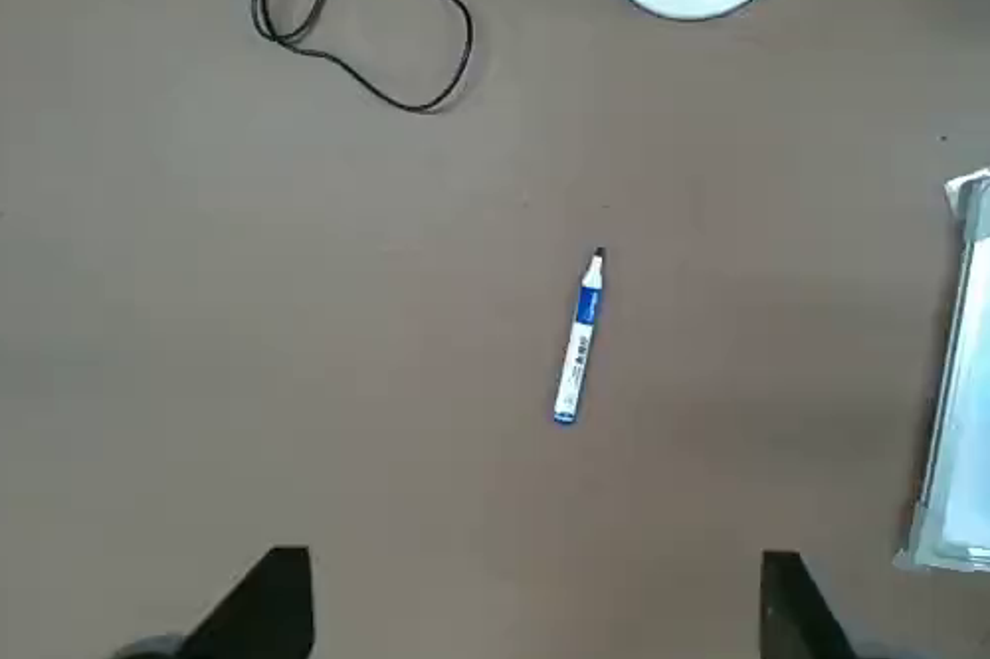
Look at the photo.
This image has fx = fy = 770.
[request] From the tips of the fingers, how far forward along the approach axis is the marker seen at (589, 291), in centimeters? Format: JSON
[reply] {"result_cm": 42.3}
